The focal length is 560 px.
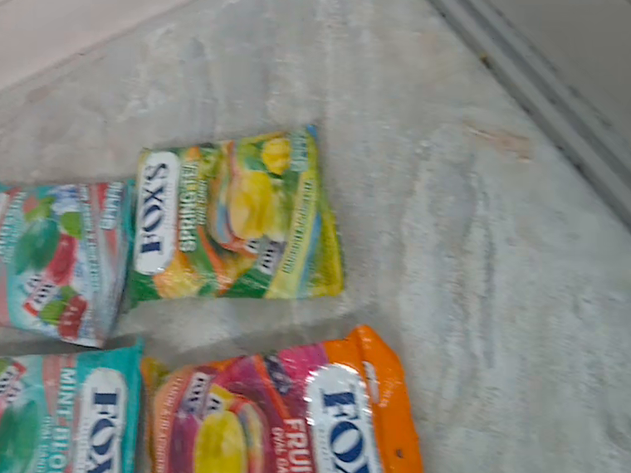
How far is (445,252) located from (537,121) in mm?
142

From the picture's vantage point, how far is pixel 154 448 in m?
0.335

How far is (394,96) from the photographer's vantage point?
481mm

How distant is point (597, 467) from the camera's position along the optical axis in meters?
0.356

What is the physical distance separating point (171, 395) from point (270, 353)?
6.7cm

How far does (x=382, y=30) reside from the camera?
0.515 m

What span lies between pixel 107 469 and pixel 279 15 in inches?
15.74

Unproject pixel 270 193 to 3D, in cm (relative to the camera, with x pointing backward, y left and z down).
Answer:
(-41.7, 3.7, -2.8)

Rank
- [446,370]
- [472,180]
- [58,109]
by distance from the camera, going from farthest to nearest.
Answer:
[58,109], [472,180], [446,370]

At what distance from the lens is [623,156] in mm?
491

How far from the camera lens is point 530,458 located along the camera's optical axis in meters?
0.359

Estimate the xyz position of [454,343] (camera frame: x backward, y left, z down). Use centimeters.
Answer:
(-39.1, -8.1, 6.3)

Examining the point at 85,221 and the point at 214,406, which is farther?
the point at 85,221

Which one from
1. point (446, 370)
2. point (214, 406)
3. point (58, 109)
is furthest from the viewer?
point (58, 109)

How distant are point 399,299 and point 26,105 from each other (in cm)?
39.3

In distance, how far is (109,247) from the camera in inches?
16.49

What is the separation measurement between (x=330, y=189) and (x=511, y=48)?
20.7 cm

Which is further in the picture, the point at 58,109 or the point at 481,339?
the point at 58,109

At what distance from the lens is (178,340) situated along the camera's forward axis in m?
0.401

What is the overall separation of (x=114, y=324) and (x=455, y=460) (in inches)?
9.51

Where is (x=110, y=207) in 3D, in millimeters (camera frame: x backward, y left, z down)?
(-428, 167, -20)

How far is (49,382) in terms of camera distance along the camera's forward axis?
0.356m

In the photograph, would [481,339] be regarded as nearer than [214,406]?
No
